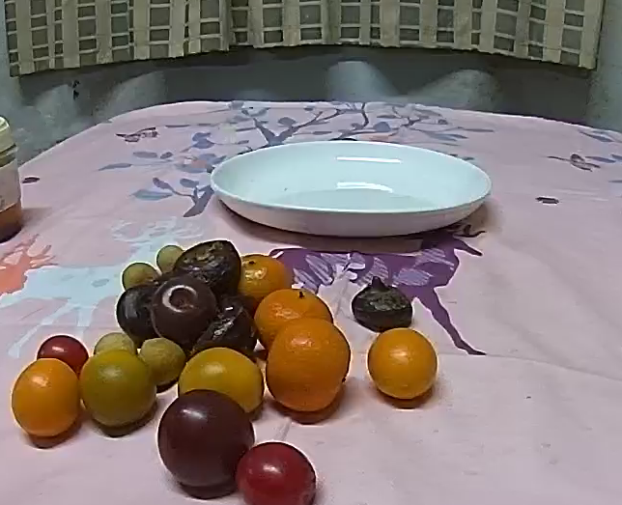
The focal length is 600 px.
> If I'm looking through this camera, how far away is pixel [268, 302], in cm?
32.5
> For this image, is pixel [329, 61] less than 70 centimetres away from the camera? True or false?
false
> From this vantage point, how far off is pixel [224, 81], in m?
1.421
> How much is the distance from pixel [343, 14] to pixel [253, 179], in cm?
84.5
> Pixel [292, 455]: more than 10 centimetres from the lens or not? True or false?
true
